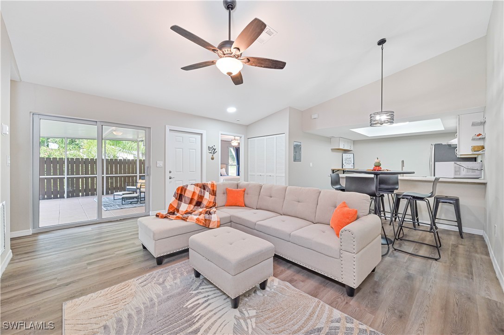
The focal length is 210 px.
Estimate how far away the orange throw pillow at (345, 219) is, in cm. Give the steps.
Edge pixels: (334, 232), (357, 210)
True span: about 32.8 cm
Span in pixels = sqrt((357 - 334)^2 + (232 - 210)^2) = 32 px
Depth = focal length * true span / span in pixels = 210 * 32.8 / 32 = 215.2 cm
